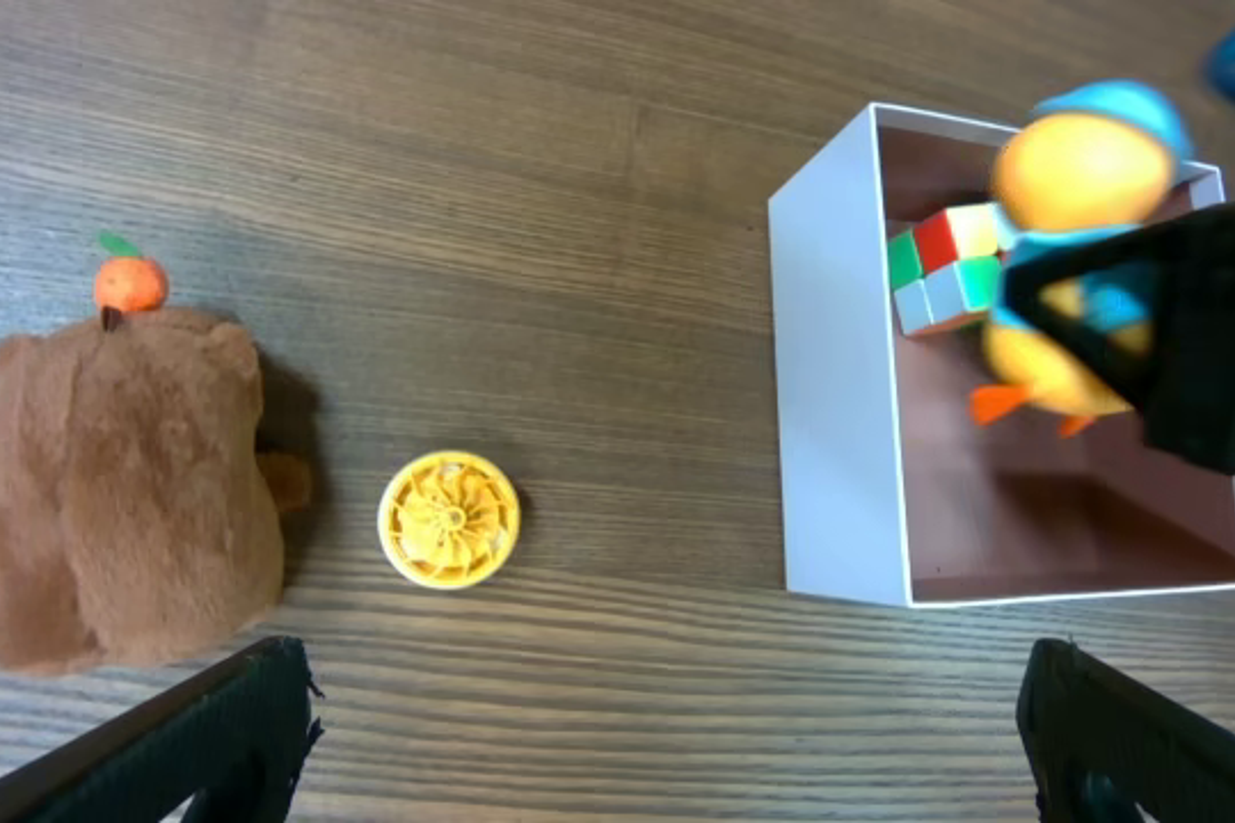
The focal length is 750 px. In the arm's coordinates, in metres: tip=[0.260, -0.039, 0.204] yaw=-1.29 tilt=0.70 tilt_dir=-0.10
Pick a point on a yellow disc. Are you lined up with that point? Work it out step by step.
Yellow disc: pixel (451, 504)
Spot straight below the gripper: (503, 586)
Error right in the image ~ -0.022 m
Error up in the image ~ 0.031 m
Image right, in the arm's axes = (cos(yaw), sin(yaw)) = (cos(-1.29), sin(-1.29)) = (0.277, -0.961)
Image up, in the arm's axes = (-sin(yaw), cos(yaw)) = (0.961, 0.277)
Move = error right * image right + error up * image up = -0.022 * (0.277, -0.961) + 0.031 * (0.961, 0.277) = (0.024, 0.030) m
New position = tip + move = (0.260, -0.039) + (0.024, 0.030) = (0.284, -0.009) m
Distance to move = sqrt(0.024**2 + 0.030**2) = 0.038 m
Lined up (within 0.02 m)? 0.038 >= 0.02, so no
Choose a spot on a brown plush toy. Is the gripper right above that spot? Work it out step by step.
Brown plush toy: pixel (122, 492)
Spot straight below the gripper: (503, 586)
Error right in the image ~ -0.108 m
Error up in the image ~ 0.028 m
Image right, in the arm's axes = (cos(yaw), sin(yaw)) = (cos(-1.29), sin(-1.29)) = (0.277, -0.961)
Image up, in the arm's axes = (-sin(yaw), cos(yaw)) = (0.961, 0.277)
Move = error right * image right + error up * image up = -0.108 * (0.277, -0.961) + 0.028 * (0.961, 0.277) = (-0.003, 0.112) m
New position = tip + move = (0.260, -0.039) + (-0.003, 0.112) = (0.257, 0.073) m
Distance to move = sqrt((-0.003)**2 + 0.112**2) = 0.112 m
Lined up (within 0.02 m)? 0.112 >= 0.02, so no
